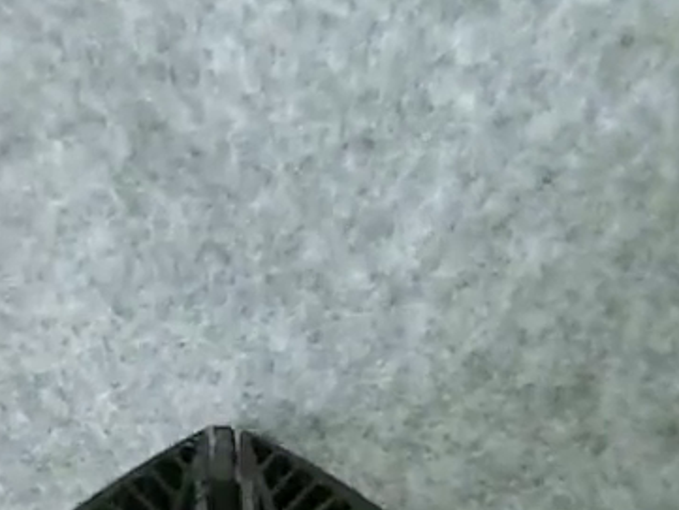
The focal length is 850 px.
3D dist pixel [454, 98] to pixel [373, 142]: 1.2 centimetres
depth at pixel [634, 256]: 12.2 centimetres
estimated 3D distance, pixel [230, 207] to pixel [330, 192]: 1.4 centimetres
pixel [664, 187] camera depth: 12.1 centimetres
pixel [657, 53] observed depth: 11.9 centimetres
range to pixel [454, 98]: 11.9 centimetres
